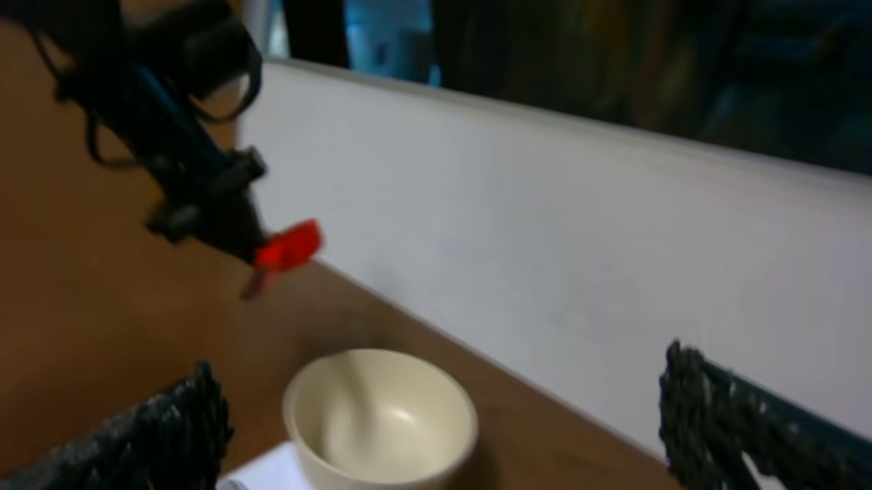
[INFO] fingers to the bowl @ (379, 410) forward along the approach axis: 10.9 inches
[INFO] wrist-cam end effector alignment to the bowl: left: 2.2 inches and down: 11.0 inches
